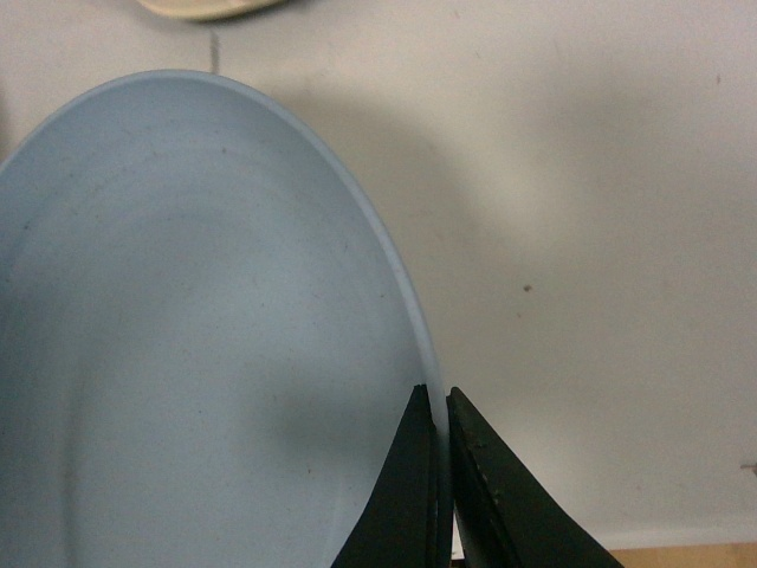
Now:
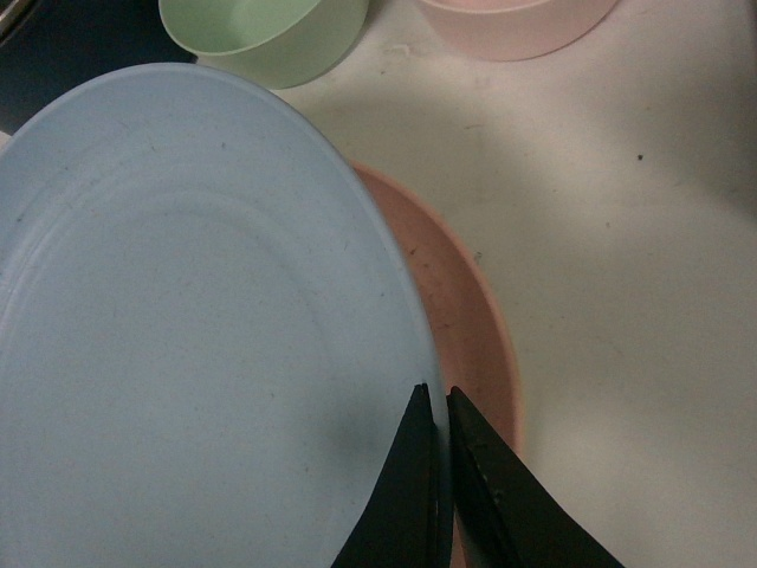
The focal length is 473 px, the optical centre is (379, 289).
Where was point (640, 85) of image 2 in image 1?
out of view
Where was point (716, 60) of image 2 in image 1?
out of view
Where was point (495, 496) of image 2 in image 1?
on the gripper
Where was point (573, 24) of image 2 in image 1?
out of view
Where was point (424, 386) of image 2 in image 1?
on the gripper
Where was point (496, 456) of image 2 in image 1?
on the gripper
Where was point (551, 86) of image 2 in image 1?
out of view
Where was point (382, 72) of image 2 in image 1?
out of view
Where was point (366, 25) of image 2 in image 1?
out of view
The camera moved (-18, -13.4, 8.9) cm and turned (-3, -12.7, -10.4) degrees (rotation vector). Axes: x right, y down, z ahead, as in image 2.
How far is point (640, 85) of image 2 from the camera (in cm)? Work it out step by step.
Same point in image 1: out of view, so can't triangulate
Depth by eye ≈ 19.8 cm
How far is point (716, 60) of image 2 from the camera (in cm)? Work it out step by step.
Same point in image 1: out of view, so can't triangulate
Depth by eye ≈ 19.0 cm
